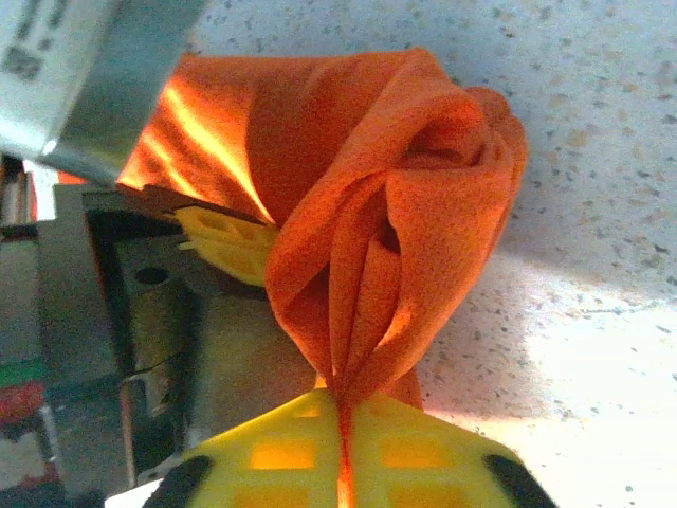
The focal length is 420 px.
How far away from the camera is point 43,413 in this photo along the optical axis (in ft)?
0.175

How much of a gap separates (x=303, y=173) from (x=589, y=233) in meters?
0.076

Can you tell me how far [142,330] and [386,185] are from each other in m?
0.055

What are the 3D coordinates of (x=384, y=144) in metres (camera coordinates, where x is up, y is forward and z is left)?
(0.022, 0.079, -0.009)

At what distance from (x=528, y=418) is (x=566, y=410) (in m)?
0.012

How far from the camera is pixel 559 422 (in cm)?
12.3

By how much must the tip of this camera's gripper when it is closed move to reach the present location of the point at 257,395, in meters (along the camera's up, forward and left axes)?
(0.001, 0.008, 0.022)

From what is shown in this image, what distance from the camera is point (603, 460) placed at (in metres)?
0.119

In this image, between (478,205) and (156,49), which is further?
(478,205)

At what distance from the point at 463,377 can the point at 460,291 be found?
0.060 meters

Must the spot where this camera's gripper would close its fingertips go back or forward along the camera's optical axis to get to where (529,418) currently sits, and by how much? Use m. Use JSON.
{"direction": "forward", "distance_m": 0.035}

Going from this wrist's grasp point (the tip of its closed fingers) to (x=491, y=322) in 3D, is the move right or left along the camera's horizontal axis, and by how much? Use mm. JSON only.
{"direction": "right", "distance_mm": 45}

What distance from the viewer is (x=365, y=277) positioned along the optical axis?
88 millimetres

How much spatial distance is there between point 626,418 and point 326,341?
8.6 cm

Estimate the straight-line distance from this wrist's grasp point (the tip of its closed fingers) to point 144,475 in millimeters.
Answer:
50

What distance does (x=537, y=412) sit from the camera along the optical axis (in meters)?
0.126

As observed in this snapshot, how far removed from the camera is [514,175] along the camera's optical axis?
0.099m

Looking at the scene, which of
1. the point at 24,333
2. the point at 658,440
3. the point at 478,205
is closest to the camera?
the point at 24,333

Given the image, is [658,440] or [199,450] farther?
[658,440]

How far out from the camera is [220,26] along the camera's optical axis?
0.155 metres

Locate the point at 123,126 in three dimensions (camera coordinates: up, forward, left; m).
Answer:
(0.021, 0.065, 0.034)

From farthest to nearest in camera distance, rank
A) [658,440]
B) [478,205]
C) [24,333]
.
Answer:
[658,440] → [478,205] → [24,333]

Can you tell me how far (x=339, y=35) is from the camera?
0.127 meters

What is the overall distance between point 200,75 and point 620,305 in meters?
0.130

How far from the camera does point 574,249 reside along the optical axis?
0.349 ft

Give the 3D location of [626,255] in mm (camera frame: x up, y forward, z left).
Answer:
(1, 100, -70)

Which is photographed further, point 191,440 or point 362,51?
point 362,51
